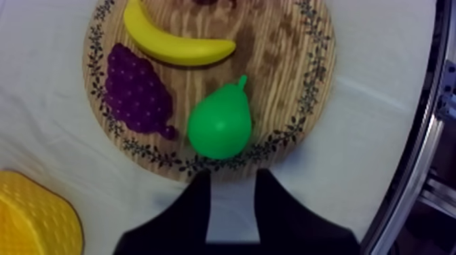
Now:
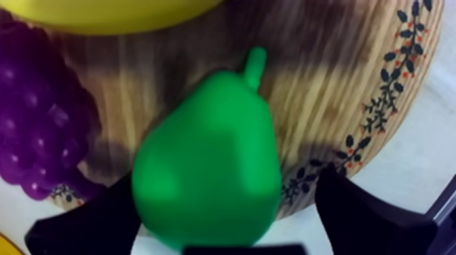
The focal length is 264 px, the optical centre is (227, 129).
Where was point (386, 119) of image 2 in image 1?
[312, 107]
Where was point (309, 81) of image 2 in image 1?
[269, 90]
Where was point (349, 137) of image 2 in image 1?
[293, 117]
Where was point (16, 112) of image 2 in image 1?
[146, 85]
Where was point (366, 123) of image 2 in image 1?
[301, 109]
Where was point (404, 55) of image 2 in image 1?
[314, 73]
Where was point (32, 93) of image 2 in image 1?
[153, 80]
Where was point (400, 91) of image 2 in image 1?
[316, 91]
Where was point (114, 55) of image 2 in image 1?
[185, 79]
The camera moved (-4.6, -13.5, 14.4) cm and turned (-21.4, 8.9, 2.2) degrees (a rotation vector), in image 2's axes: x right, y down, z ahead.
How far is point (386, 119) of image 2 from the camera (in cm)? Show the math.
In image 1: (312, 107)
Lens distortion: too large to triangulate
Depth by eye ≈ 14.0 cm
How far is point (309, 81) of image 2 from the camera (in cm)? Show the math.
In image 1: (269, 90)
Lens distortion: small
Corrected for the turn = (269, 90) rotated by (21.4, -8.9, -2.2) degrees = (226, -22)
Parallax in y = -22 - 81 = -103 px
Pixels from centre = -22 - 129 = -151 px
Depth = (focal length × move down - pixels from centre × move ahead) / parallax = (264 × (-13.5) - (-151) × 14.4) / (-103) = (-3564 - (-2174.4)) / (-103) = -1389.6 / (-103) = 13.5 cm
